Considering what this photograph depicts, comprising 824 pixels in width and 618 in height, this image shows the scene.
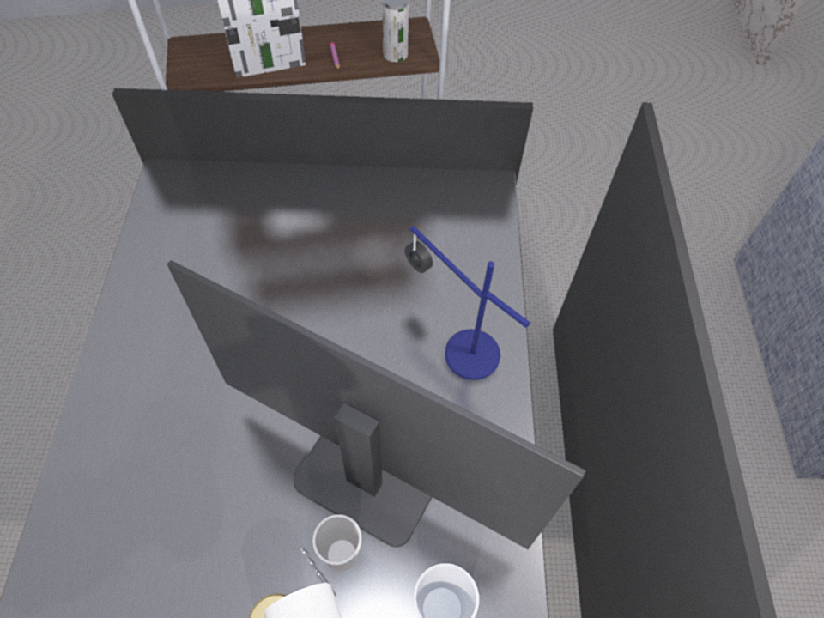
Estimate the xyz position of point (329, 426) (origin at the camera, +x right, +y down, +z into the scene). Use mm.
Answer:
(-127, 179, 1018)

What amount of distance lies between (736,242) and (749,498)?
3.038ft

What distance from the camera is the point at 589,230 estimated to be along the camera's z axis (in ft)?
7.749

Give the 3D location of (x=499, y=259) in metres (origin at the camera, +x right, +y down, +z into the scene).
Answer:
(0.182, -0.102, 1.378)

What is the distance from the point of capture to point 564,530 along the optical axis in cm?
180.5

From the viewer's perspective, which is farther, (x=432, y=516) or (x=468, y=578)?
(x=432, y=516)

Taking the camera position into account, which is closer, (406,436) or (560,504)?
(560,504)

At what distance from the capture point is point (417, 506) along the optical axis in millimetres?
1094

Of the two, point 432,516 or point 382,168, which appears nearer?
point 432,516

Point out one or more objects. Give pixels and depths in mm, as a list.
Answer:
- cup (337, 542): 1068 mm

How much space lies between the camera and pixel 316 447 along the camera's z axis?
1144 millimetres

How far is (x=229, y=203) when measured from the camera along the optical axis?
56.78 inches

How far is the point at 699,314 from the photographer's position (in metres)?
1.091

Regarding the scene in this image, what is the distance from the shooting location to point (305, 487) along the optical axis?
1107mm

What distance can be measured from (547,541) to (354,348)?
0.897 meters

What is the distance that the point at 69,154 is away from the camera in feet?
8.209

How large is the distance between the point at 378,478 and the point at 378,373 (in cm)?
34.9

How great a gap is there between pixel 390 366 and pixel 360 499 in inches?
10.04
